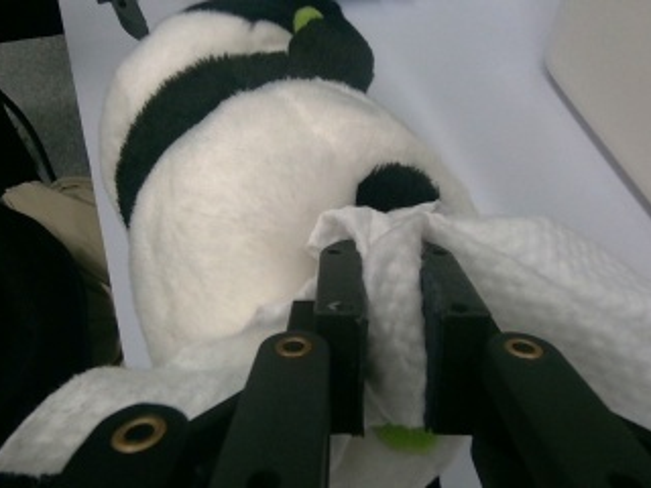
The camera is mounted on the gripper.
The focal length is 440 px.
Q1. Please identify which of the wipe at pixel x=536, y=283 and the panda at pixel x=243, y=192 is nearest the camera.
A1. The wipe.

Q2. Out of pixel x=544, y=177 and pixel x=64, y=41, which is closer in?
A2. Pixel x=544, y=177.

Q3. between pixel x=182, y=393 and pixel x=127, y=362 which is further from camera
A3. Pixel x=127, y=362.

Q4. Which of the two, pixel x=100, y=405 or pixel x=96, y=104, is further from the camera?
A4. Pixel x=96, y=104.

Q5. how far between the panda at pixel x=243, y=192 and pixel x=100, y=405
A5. 7.4 centimetres.

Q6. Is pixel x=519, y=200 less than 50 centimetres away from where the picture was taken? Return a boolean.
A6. True

